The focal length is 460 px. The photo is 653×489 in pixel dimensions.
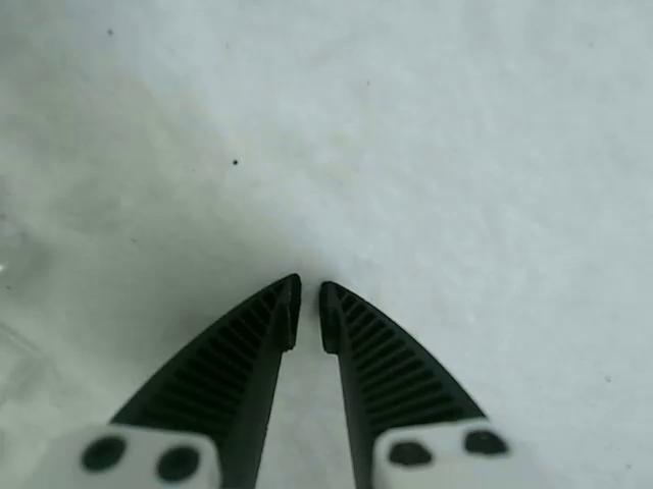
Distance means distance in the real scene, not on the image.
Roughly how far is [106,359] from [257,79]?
97 millimetres

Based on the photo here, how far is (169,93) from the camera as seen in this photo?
12.0cm

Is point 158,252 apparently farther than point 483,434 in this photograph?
Yes

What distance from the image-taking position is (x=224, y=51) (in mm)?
117

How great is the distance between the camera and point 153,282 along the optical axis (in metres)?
0.136

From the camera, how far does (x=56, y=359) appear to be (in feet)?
0.472

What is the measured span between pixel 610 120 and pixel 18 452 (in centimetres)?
21.0

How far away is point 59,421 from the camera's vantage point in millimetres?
152

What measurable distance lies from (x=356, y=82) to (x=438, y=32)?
0.076 ft

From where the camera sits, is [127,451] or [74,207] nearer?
[127,451]

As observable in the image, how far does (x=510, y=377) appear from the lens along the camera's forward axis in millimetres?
147

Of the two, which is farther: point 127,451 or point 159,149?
point 159,149

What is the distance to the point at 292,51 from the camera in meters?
0.117

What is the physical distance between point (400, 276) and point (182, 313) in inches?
2.62

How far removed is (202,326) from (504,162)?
0.325 feet

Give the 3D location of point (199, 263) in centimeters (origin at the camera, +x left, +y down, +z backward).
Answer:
(4.0, 0.5, -13.4)

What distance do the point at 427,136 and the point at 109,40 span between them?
0.084 meters

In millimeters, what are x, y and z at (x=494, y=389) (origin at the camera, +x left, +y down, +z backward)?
(-51, 47, -148)

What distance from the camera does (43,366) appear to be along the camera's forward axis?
145 millimetres

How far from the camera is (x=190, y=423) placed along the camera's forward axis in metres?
0.086

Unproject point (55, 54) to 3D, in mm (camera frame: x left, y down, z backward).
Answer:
(71, -49, -117)
